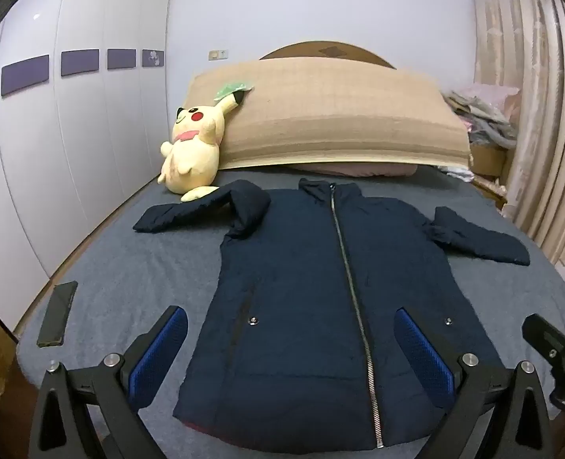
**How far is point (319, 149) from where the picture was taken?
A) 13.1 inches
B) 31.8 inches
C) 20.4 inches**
B

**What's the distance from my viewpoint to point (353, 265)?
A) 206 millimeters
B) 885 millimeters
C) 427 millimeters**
C

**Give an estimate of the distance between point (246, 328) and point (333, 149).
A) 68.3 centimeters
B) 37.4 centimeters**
A

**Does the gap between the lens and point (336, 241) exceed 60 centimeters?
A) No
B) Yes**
A

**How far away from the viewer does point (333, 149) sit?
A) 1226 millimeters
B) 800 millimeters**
B

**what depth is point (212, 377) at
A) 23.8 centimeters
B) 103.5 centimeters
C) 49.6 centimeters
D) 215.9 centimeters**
A

